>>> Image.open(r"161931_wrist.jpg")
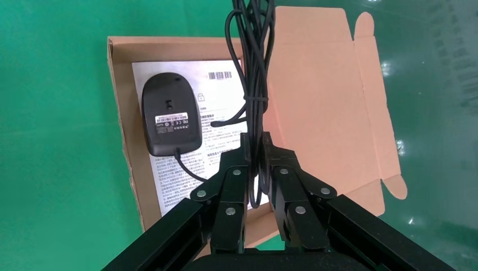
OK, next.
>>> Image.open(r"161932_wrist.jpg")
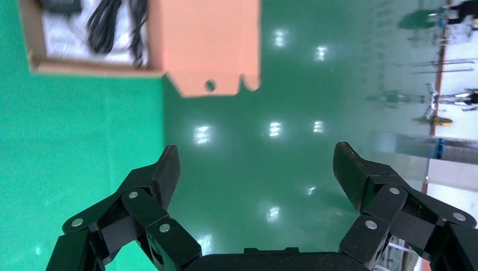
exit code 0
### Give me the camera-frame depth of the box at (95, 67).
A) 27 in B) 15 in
B

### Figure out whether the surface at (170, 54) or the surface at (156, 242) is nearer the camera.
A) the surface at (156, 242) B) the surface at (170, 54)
A

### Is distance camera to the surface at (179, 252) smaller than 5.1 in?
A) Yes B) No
A

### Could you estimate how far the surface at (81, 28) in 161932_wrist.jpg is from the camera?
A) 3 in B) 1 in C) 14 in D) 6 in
C

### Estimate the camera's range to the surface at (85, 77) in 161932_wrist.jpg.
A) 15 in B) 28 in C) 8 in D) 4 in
A

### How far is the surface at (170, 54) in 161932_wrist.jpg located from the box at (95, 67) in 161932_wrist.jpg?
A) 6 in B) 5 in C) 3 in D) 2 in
B

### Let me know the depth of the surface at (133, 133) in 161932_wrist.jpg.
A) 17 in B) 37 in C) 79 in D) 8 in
A

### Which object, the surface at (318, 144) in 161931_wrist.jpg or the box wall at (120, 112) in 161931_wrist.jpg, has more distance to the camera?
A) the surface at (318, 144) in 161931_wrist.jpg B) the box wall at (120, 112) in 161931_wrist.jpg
A

